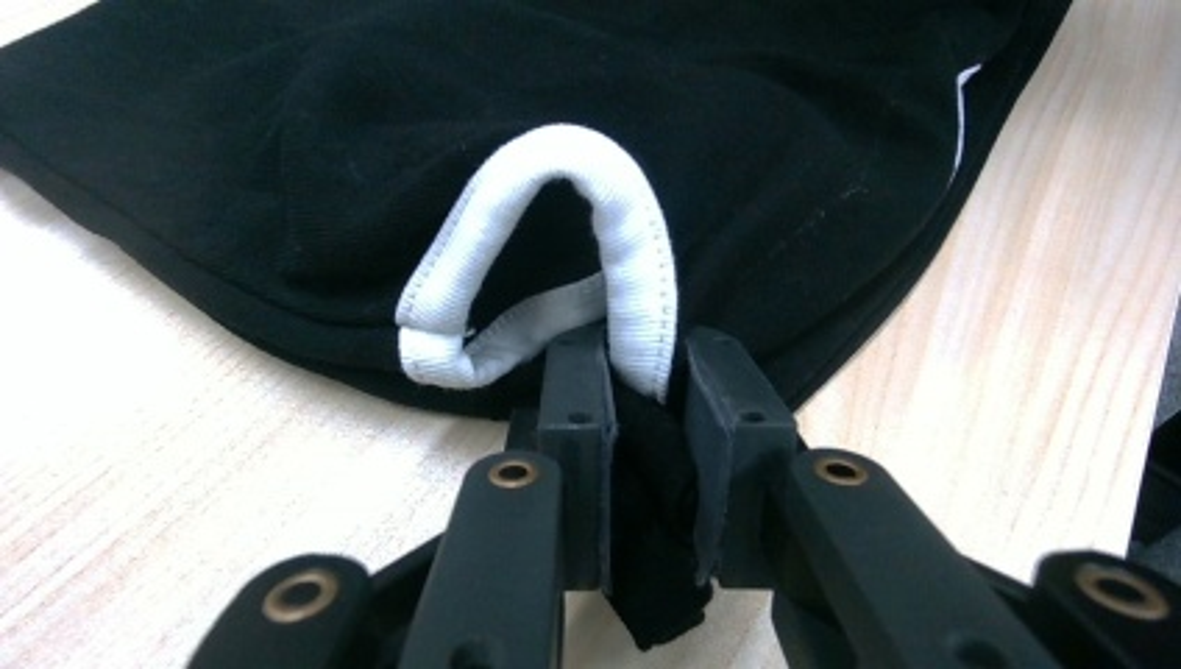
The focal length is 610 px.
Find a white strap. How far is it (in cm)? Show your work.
Pixel: (558, 151)
Opposite edges: (427, 252), (672, 266)
Size in pixels = sqrt((672 - 427)^2 + (266 - 252)^2) = 245 px
Real size: about 4.0 cm
Depth = focal length * real size / size in pixels = 610 * 4.0 / 245 = 10.0 cm
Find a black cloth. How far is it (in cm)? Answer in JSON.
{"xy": [260, 135], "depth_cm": 15.3}
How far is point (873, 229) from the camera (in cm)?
15.4
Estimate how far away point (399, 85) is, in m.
0.165
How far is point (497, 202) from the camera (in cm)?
9.5
